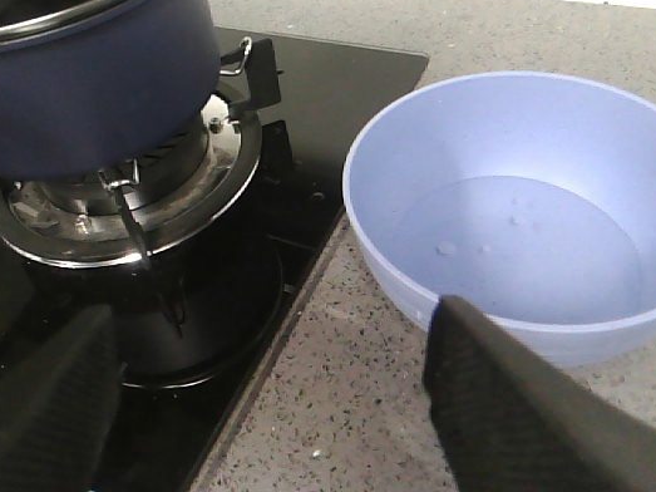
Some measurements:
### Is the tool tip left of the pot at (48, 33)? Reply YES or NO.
NO.

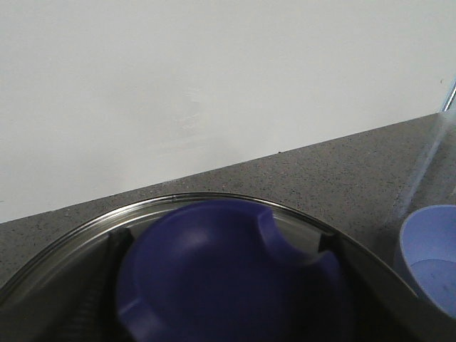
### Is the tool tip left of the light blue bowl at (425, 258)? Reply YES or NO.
YES.

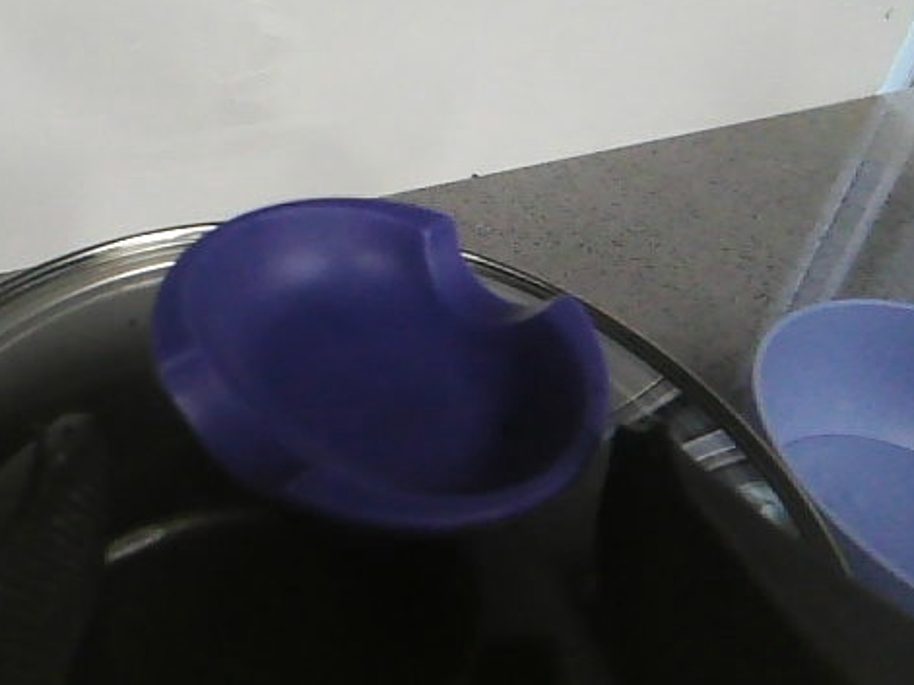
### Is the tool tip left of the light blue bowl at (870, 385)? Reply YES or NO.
YES.

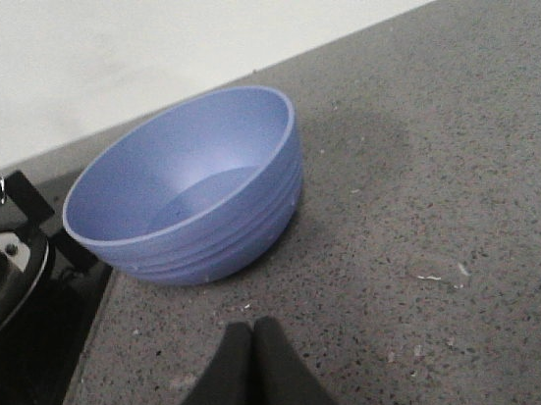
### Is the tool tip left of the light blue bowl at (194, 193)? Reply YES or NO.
NO.

